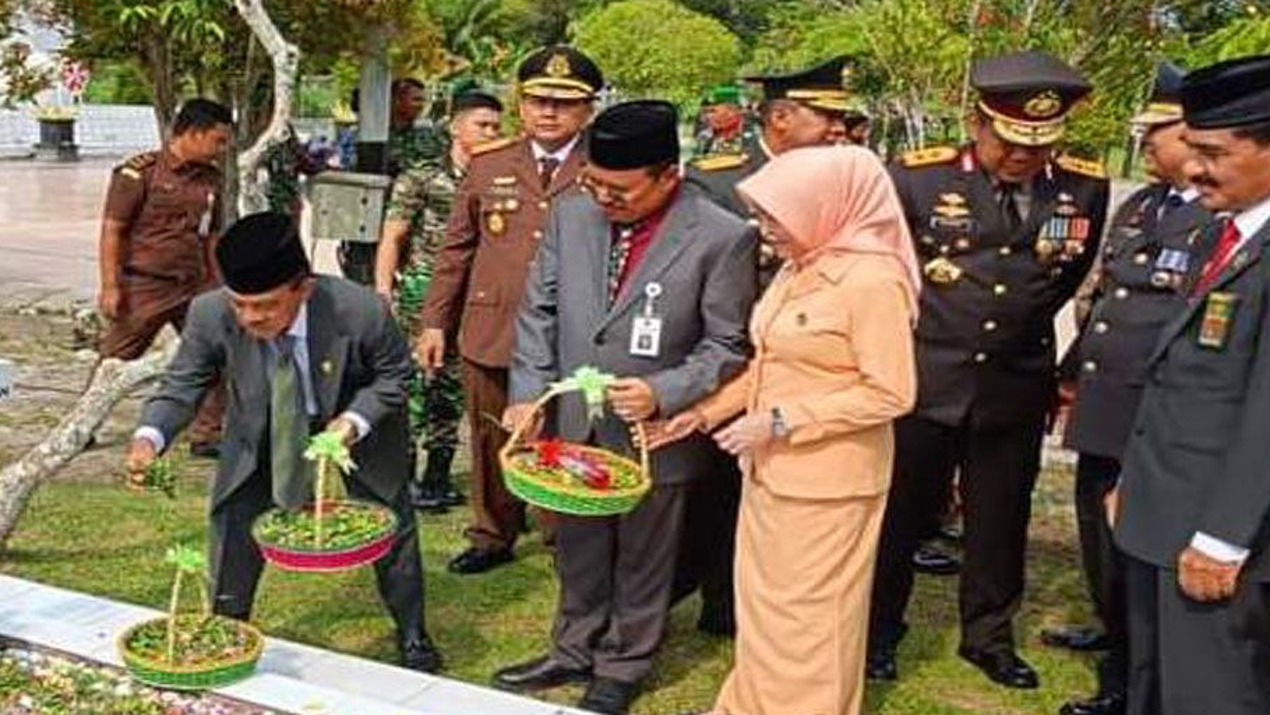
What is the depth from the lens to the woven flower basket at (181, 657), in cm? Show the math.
Edges: (117, 650), (264, 650)
Actual span across the line of sight ≈ 36.9 cm
Span in the image = 264 - 117 = 147 px
Focal length ≈ 1620 px
Depth = focal length × actual span / span in the image = 1620 × 36.9 / 147 = 406.7 cm
